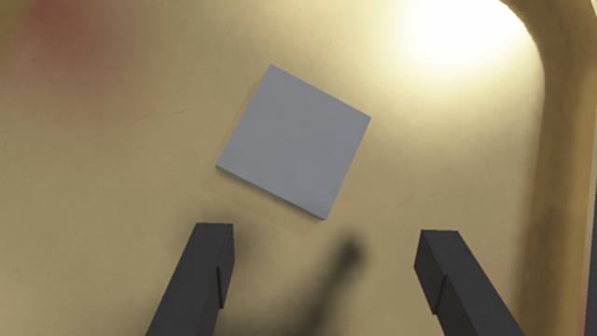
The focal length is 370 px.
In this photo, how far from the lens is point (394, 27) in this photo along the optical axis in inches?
6.92

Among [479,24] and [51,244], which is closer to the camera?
[51,244]

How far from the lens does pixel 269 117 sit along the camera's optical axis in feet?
0.48

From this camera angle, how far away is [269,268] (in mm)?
145

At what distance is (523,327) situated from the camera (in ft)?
0.52

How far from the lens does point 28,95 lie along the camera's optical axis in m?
0.14

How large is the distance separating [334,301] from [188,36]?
12.3 centimetres

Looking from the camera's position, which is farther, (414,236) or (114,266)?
(414,236)

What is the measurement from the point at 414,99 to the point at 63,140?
14.5 cm

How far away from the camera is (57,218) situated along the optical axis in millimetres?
134

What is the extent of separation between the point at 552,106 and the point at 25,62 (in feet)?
0.76

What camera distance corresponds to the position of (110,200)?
0.14m

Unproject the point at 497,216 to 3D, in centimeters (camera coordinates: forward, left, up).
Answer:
(16.7, -8.9, -2.1)

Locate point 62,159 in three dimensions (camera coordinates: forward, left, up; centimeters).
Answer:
(13.8, 8.7, 0.3)

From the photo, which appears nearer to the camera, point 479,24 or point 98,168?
point 98,168

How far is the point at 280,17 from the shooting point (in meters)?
0.17
